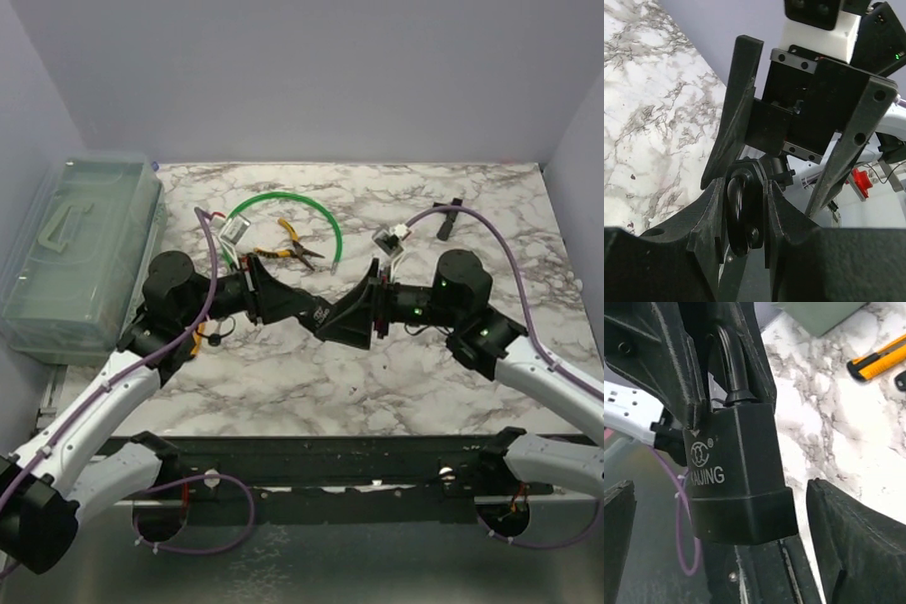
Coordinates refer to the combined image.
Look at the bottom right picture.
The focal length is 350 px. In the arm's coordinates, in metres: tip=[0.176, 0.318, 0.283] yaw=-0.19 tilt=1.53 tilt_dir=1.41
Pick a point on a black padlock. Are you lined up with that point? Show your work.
Black padlock: at (735, 479)
Spot straight below the gripper: (722, 486)
Gap right in the image ≈ 0.023 m
Gap up in the image ≈ -0.014 m
Image right, in the arm's axes = (cos(yaw), sin(yaw)) = (cos(-0.19), sin(-0.19)) = (0.982, -0.189)
Image up, in the arm's axes = (-sin(yaw), cos(yaw)) = (0.189, 0.982)
Move = gap right × image right + gap up × image up = 0.023 × (0.982, -0.189) + (-0.014) × (0.189, 0.982) = (0.020, -0.018) m
Target = tip + move = (0.176, 0.318) + (0.020, -0.018) = (0.196, 0.300) m
Length of the move = √(0.020² + (-0.018)²) = 0.027 m
Lined up (within 0.02 m)? 0.027 ≥ 0.02, so no
